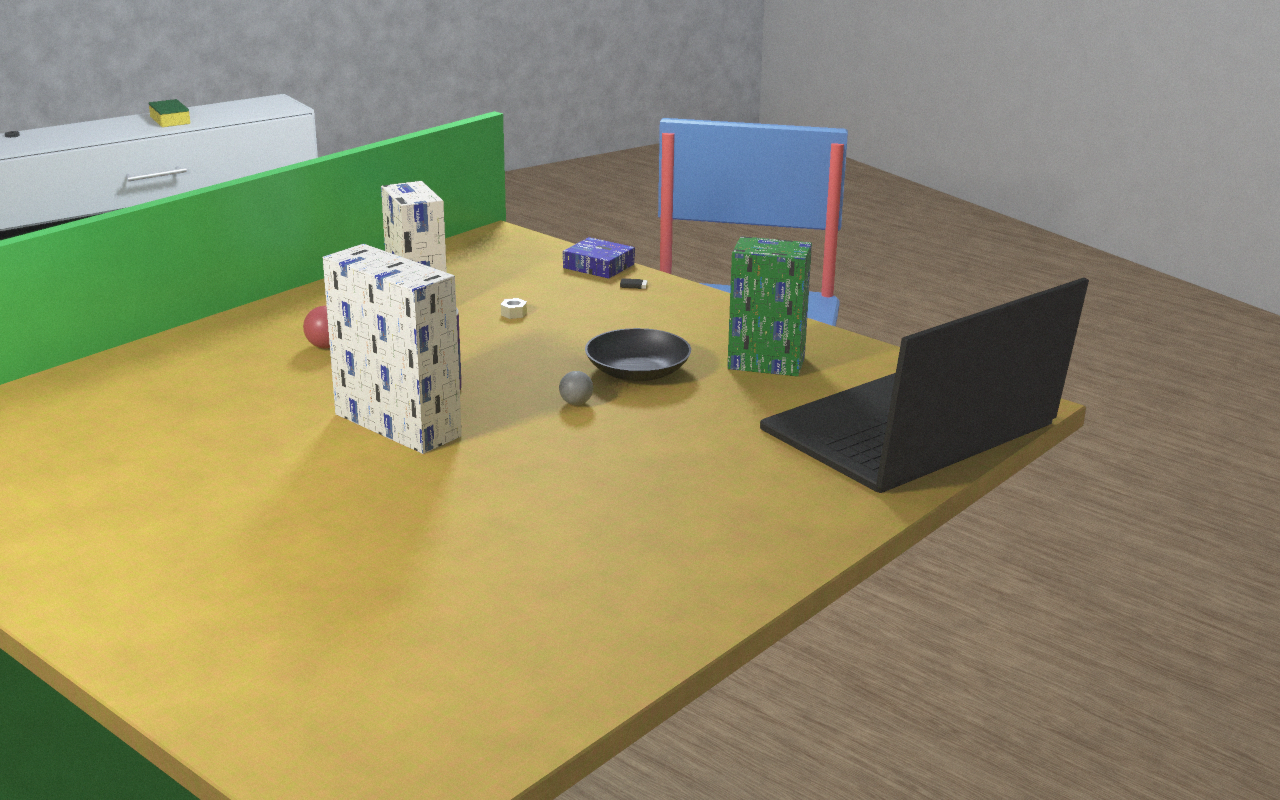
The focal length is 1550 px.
Input: which is nearer, the nut located at (513, 308) or the box located at (394, 346)
Output: box
Input: What's the distance between pixel (984, 298) and the nut located at (513, 308) (feet)?
Output: 9.7
Input: Estimate the distance from the camera to pixel (462, 274). In feet, please.
Output: 7.6
Input: From where the camera is, is pixel (859, 179) the more distant one compared to the laptop located at (946, 393)? Yes or no?
Output: yes
Input: Which one is farther, camera-wise: pixel (1106, 128) or pixel (1010, 375)?
Output: pixel (1106, 128)
Input: Which is nearer in depth, pixel (973, 396) or pixel (1075, 360)?
Output: pixel (973, 396)
Input: What distance separates pixel (984, 298) from the camera (feet)?
Output: 15.9
Input: Estimate, in the real 3D scene, the distance from the box located at (394, 346) to the laptop located at (946, 393). In feet, please.
Output: 2.0
